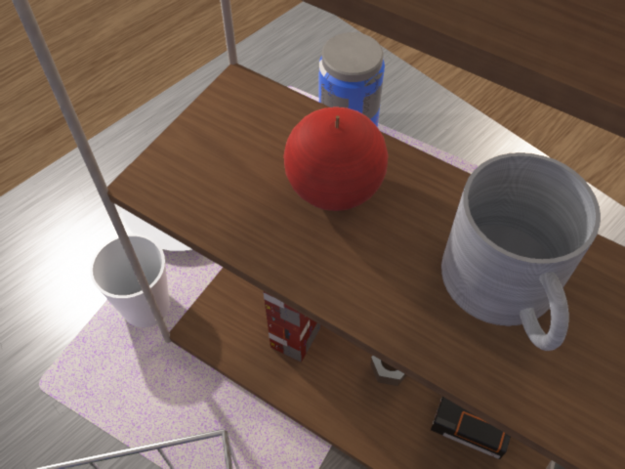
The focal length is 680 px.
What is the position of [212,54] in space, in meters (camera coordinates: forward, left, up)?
(2.143, 0.315, 0.566)

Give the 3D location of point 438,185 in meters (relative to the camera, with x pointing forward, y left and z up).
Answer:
(0.543, -0.101, 0.039)

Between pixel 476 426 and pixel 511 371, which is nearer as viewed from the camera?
pixel 511 371

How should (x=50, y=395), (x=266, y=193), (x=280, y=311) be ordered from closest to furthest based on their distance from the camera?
(x=266, y=193)
(x=280, y=311)
(x=50, y=395)

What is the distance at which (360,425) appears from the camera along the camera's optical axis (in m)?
0.717

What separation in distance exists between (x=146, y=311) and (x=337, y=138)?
370 mm

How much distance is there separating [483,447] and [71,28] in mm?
1997

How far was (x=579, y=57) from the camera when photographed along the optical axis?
0.748ft

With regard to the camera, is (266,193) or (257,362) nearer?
(266,193)

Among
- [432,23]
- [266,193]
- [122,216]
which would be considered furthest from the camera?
[122,216]

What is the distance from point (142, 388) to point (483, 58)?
619 millimetres

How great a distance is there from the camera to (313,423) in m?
0.719

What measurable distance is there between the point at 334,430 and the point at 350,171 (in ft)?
1.132

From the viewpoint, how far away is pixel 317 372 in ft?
2.457

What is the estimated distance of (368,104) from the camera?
0.852 metres

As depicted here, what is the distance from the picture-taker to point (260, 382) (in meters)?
0.743

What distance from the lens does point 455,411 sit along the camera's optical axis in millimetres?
696

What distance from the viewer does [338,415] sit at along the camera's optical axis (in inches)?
28.47

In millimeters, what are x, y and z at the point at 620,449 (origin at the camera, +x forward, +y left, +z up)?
(431, -195, -136)

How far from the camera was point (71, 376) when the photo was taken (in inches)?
29.88

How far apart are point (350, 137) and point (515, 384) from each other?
20.1 cm

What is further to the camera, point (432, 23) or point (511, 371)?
point (511, 371)

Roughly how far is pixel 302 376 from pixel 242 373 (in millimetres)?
66
